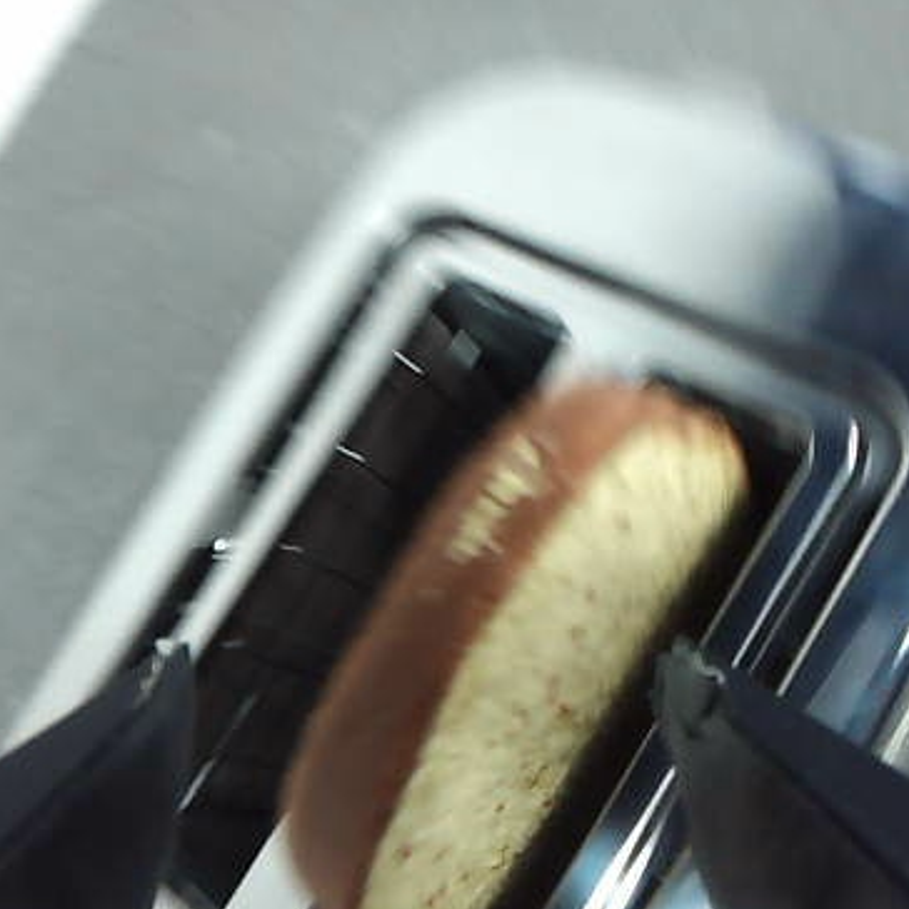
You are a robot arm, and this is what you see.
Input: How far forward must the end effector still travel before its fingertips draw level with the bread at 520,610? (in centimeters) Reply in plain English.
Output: Along the gripper's pointing direction, the bread at 520,610 lies ahead of the fingertips by 3.9 cm.
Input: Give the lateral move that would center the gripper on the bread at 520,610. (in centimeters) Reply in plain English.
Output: Measured left/right from the fingertips, the bread at 520,610 sits 1.4 cm right.
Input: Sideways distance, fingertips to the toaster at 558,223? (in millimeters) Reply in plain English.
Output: Measured sideways from the fingers, the position of the toaster at 558,223 is 27 mm right.
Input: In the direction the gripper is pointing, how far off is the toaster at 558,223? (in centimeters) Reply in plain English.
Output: Only counting the approach direction, the toaster at 558,223 is forward of the fingertip plane by 12.7 cm.
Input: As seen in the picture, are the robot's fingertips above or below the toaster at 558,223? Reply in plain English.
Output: In the picture, the robot's fingertips are below the toaster at 558,223.
